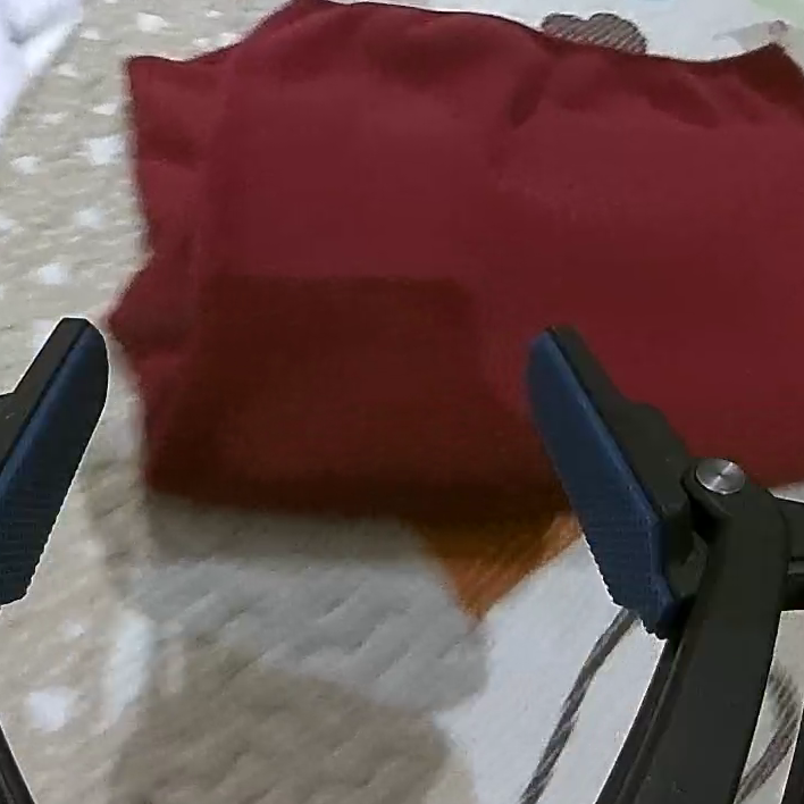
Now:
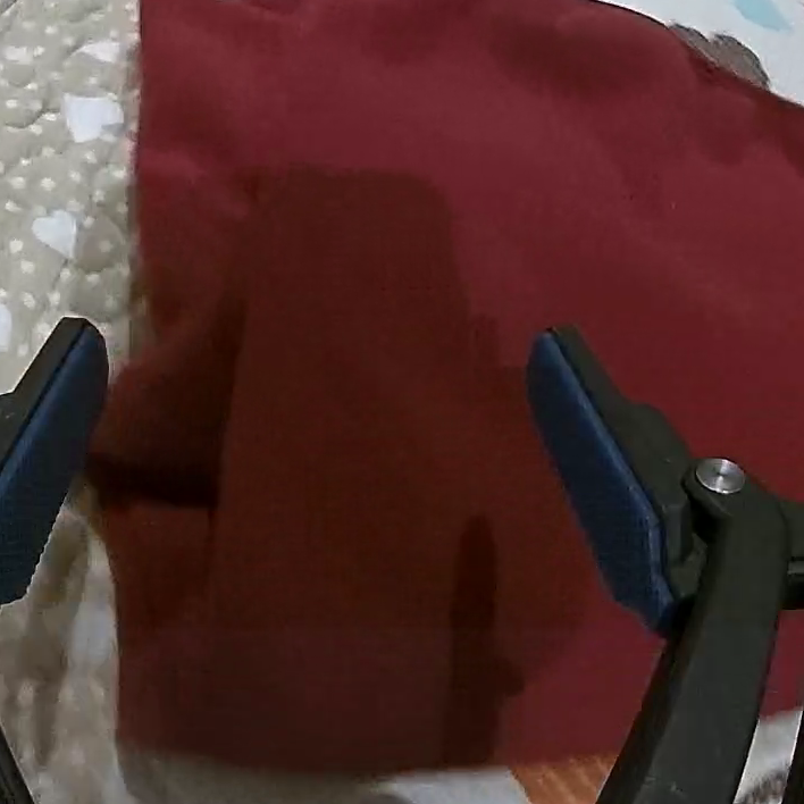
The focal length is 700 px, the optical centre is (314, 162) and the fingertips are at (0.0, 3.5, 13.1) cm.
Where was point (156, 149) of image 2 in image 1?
[149, 164]
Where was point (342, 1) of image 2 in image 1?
[260, 50]
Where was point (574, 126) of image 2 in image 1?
[427, 104]
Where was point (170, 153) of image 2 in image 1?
[155, 161]
